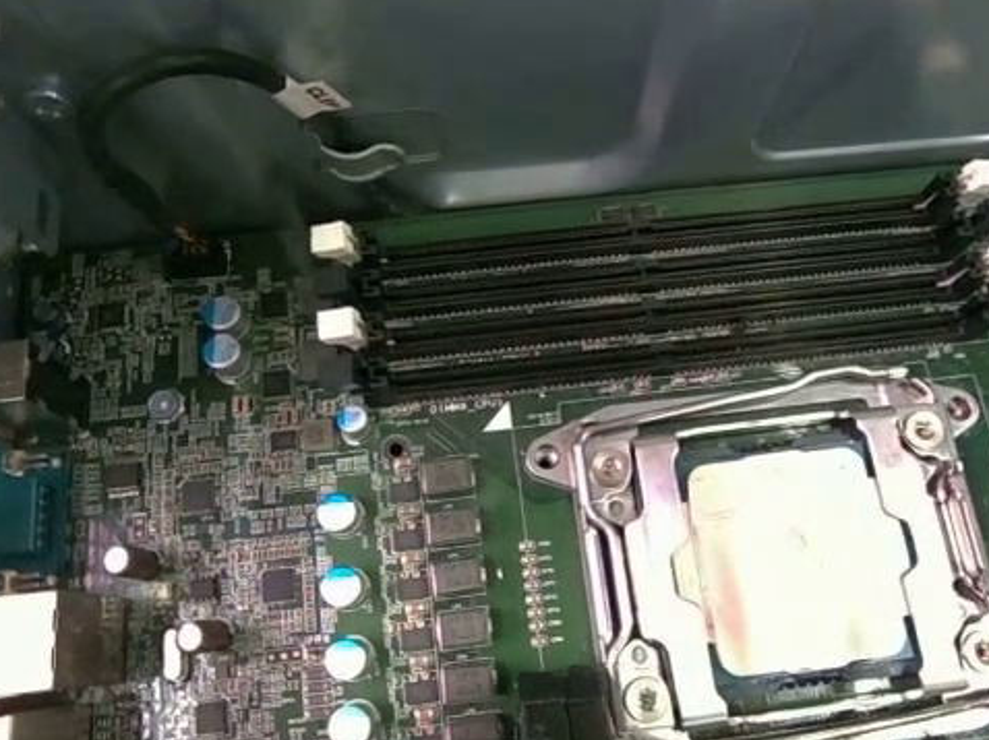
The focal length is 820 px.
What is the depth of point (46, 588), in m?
0.166
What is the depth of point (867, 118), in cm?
18.7
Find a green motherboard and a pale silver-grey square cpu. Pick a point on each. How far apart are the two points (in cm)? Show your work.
Green motherboard: at (253, 495), depth ≈ 17.5 cm
Pale silver-grey square cpu: at (797, 563), depth ≈ 16.6 cm
Offset in the image plane ≈ 11.4 cm
Depth offset = 17.5 - 16.6 = 0.9 cm
Distance = √(offset in the image plane² + depth offset²) = √(11.4² + 0.9²) = 11.4 cm
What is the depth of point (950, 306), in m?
0.190
